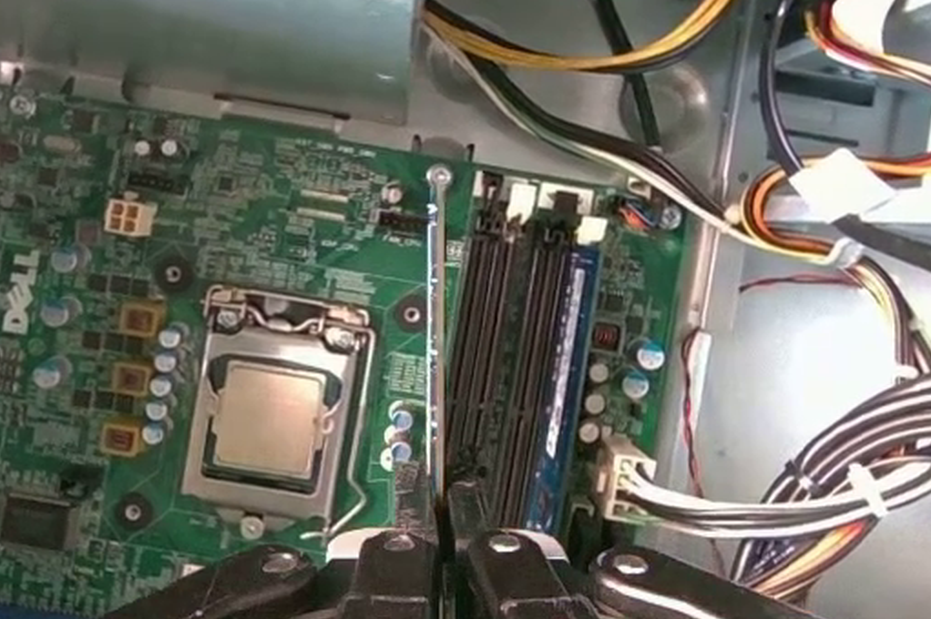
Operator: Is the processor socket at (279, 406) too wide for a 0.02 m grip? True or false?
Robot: True.
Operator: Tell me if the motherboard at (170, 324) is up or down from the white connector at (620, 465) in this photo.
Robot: up
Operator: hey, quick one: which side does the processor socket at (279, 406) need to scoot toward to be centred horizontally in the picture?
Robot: right
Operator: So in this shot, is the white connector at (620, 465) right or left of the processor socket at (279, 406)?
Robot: right
